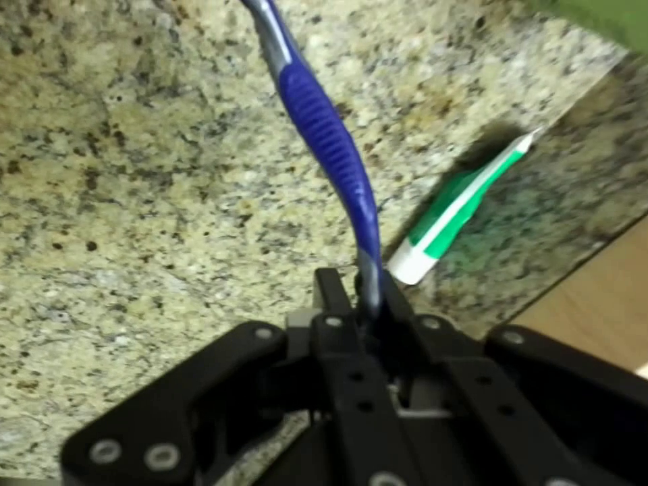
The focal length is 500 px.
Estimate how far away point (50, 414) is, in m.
0.357
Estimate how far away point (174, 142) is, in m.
0.239
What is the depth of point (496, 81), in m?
0.261
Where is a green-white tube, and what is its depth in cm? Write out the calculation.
Position in the image: (447, 216)
Edges: (446, 184), (476, 208)
Size in the image = √((476 - 446)² + (208 - 184)²) = 38 px
Real size ≈ 2.2 cm
Distance = focal length × real size / size in the image = 500 × 2.2 / 38 = 28.9 cm
